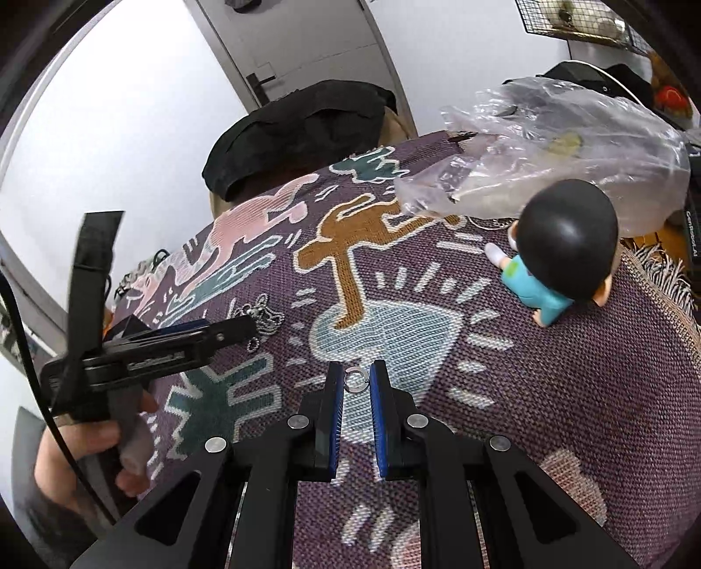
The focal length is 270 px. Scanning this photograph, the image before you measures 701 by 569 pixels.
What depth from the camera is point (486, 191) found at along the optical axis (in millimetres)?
159

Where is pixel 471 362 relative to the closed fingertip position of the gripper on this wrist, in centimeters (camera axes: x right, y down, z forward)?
(7.0, 0.1, 2.3)

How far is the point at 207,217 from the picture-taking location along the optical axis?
157.7 centimetres

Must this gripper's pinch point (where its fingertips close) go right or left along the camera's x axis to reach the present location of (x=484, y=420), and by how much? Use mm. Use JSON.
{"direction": "right", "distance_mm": 70}

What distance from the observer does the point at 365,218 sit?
0.951 ft

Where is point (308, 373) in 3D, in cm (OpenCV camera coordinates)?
(-3.4, 5.3, 19.2)

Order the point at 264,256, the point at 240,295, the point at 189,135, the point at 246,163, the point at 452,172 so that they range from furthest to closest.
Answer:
the point at 189,135 > the point at 246,163 > the point at 264,256 > the point at 240,295 > the point at 452,172

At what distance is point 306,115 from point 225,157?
8.62 inches

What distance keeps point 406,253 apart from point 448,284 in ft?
0.179

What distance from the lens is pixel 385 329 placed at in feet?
0.624

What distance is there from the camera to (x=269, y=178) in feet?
1.872

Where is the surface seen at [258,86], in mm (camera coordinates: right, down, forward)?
(-544, -1209, 1091)

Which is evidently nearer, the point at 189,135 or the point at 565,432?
the point at 565,432

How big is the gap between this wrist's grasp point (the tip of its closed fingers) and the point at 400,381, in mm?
45

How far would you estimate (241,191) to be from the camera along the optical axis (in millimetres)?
559

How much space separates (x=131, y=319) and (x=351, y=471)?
326 millimetres

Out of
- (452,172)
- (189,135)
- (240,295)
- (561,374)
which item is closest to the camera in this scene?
(561,374)

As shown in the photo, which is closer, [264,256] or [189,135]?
[264,256]

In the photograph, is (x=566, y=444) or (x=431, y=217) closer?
(x=566, y=444)

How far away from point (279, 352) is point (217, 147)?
2.085 feet

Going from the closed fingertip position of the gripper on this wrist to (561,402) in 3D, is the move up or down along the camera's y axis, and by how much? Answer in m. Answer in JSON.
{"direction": "down", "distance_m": 0.020}

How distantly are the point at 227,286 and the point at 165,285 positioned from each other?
0.229 m

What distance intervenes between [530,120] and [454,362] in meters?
0.245

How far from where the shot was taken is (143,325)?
279mm

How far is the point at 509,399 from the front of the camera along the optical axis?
0.414 feet

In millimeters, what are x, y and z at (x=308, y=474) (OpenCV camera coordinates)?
(-13, 50, 66)

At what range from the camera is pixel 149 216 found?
1410 mm
